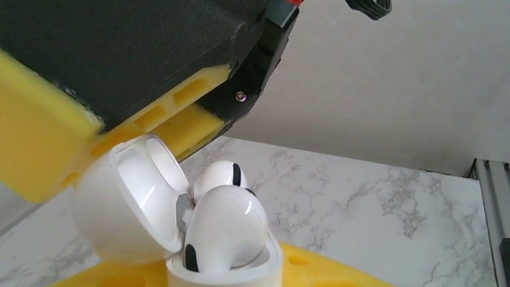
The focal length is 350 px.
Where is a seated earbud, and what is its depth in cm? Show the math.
Pixel: (228, 226)
Edge pixels: (187, 229), (267, 229)
Size in pixels = 267 - 187 = 80 px
Actual size ≈ 1.4 cm
Depth = focal length × actual size / size in pixels = 350 × 1.4 / 80 = 6.1 cm
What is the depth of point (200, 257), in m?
0.06
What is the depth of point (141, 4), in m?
0.07
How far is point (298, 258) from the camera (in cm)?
7.4
